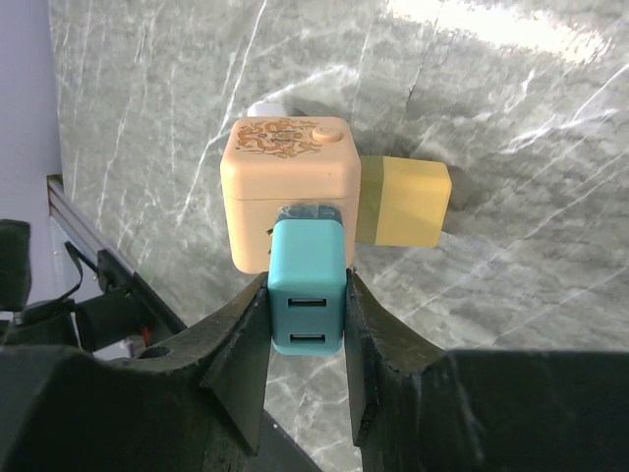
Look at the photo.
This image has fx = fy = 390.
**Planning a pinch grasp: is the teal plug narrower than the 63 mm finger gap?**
yes

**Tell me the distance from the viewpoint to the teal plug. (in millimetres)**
128 mm

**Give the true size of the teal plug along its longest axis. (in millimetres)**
57 mm

